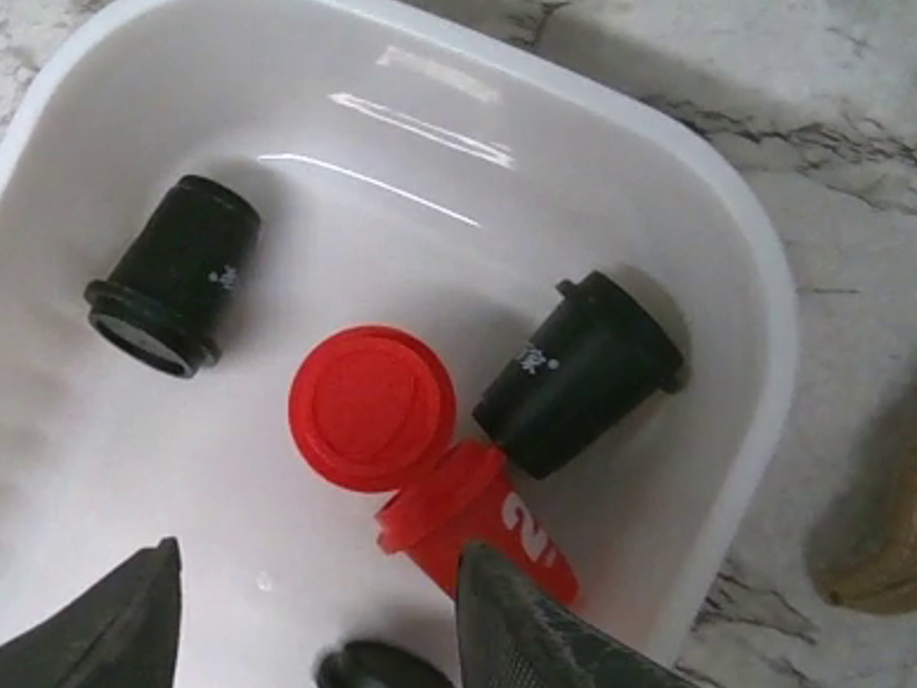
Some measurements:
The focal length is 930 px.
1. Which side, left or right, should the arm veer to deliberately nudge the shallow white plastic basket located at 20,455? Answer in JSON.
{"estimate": "left"}
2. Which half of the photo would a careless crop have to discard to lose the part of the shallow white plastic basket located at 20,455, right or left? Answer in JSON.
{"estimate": "left"}
